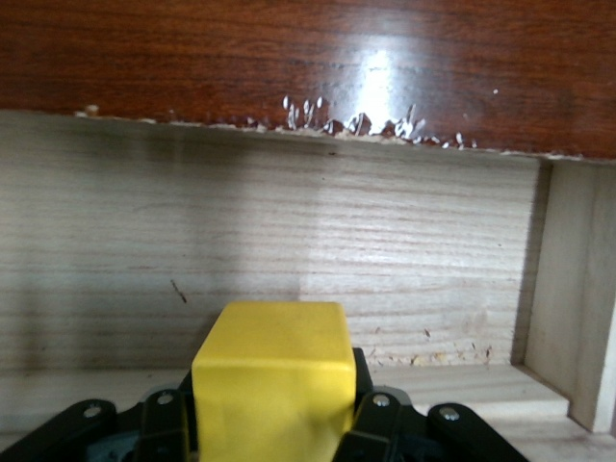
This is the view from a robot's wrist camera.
(1) The surface at (390, 122) closer than the surface at (572, 320)?
Options: Yes | No
Solution: Yes
(2) What's the depth of the surface at (387, 171) in this frame?
Options: 202 millimetres | 133 millimetres
Solution: 202 millimetres
(3) Quick one: depth of the surface at (529, 151)?
Options: 119 millimetres | 64 millimetres
Solution: 119 millimetres
(4) How far off is the surface at (216, 58) from whoever took this picture?
Options: 63 millimetres | 104 millimetres
Solution: 104 millimetres
(5) what's the real distance the surface at (521, 448) to the surface at (390, 122)
Options: 86 millimetres | 301 millimetres | 161 millimetres
Solution: 161 millimetres
(6) Does the surface at (521, 448) lie beyond 100 millimetres of the camera?
Options: Yes | No
Solution: Yes
(7) Let me know the depth of the surface at (83, 204).
Options: 306 millimetres | 505 millimetres | 185 millimetres | 835 millimetres
Solution: 185 millimetres
(8) Length of the straight line joining the surface at (216, 58) and the surface at (83, 204)?
Options: 60 millimetres | 124 millimetres
Solution: 124 millimetres
